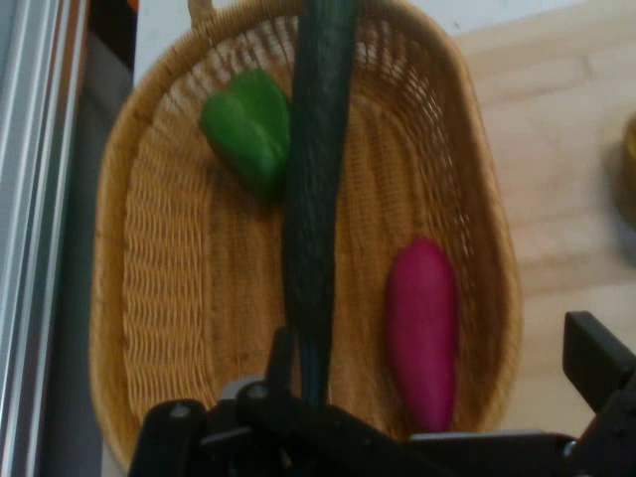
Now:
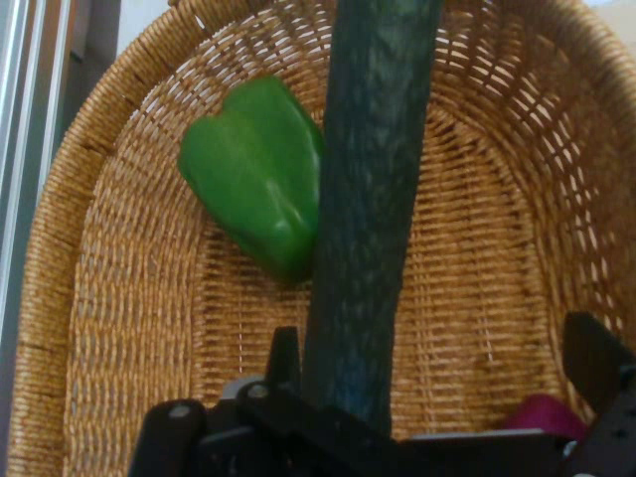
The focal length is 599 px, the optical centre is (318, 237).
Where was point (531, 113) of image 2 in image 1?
[415, 94]
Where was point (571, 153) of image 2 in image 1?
[437, 113]
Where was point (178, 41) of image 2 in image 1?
[196, 50]
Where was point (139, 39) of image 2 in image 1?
[173, 47]
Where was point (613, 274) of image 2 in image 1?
[459, 174]
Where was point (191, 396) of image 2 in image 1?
[203, 283]
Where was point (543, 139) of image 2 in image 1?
[422, 108]
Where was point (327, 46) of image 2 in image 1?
[288, 55]
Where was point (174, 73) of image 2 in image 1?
[191, 70]
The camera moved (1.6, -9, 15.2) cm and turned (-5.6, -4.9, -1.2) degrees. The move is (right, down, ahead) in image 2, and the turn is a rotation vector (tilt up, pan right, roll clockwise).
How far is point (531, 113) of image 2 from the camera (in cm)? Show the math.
In image 1: (415, 94)
Lens distortion: small
Corrected for the turn = (415, 94) rotated by (5.6, 4.9, 1.2) degrees = (476, 30)
Parallax in y = 30 - 113 = -83 px
Pixels from centre = 30 - 237 = -207 px
Depth = (focal length * move down - pixels from centre * move ahead) / parallax = (599 * (-9) - (-207) * 15.2) / (-83) = (-5391 - (-3146.4)) / (-83) = -2244.6 / (-83) = 27.0 cm
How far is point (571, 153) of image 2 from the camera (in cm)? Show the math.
In image 1: (437, 113)
Lens distortion: small
Corrected for the turn = (437, 113) rotated by (5.6, 4.9, 1.2) degrees = (499, 50)
Parallax in y = 50 - 153 = -103 px
Pixels from centre = 50 - 237 = -187 px
Depth = (focal length * move down - pixels from centre * move ahead) / parallax = (599 * (-9) - (-187) * 15.2) / (-103) = (-5391 - (-2842.4)) / (-103) = -2548.6 / (-103) = 24.7 cm
